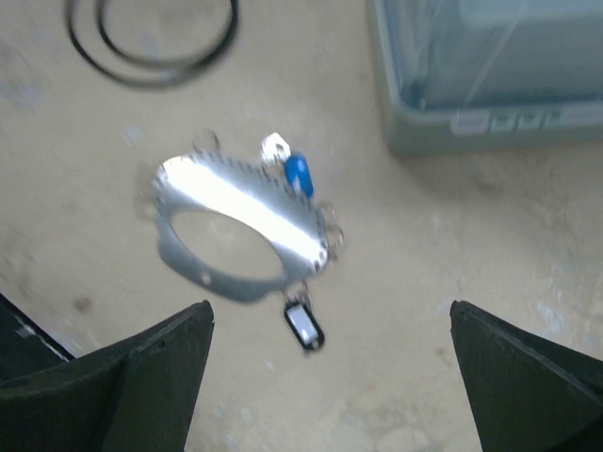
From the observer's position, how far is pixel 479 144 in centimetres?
35.5

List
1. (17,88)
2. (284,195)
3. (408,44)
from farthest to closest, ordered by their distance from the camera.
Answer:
(17,88)
(284,195)
(408,44)

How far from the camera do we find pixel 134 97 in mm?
413

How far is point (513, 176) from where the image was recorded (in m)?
0.382

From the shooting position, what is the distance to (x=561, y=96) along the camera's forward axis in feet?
0.898

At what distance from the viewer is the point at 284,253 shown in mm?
374

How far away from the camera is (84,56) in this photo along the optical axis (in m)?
0.422

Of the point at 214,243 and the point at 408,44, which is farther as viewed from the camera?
the point at 214,243

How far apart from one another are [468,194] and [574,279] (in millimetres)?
126

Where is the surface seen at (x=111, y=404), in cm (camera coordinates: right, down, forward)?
(-3.8, 3.6, 8.4)

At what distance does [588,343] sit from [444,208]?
7.02 inches

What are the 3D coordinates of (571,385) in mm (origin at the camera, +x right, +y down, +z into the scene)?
(49, 29, 70)

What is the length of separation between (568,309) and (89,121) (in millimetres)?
483

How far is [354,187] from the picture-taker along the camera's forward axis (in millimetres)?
385

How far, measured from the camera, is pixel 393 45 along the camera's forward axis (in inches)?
11.33

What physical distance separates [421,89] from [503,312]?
0.707ft

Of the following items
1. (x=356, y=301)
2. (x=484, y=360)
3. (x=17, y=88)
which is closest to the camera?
(x=484, y=360)

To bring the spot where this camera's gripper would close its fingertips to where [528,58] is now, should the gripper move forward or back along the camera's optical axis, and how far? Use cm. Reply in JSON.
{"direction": "forward", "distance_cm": 8.5}

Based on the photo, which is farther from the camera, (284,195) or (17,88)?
(17,88)

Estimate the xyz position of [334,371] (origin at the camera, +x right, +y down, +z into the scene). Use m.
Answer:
(0.028, 0.126, 0.350)

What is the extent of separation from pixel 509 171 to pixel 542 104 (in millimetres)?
114

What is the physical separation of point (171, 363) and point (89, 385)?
1.38 inches

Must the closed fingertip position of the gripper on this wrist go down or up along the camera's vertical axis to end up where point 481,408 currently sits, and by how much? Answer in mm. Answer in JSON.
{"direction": "down", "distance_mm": 25}

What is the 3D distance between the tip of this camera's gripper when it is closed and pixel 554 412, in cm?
8.2

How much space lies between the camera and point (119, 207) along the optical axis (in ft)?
1.276

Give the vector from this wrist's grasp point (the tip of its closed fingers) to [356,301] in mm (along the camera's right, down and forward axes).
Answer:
(38, 40, 215)

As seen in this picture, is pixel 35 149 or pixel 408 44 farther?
pixel 35 149
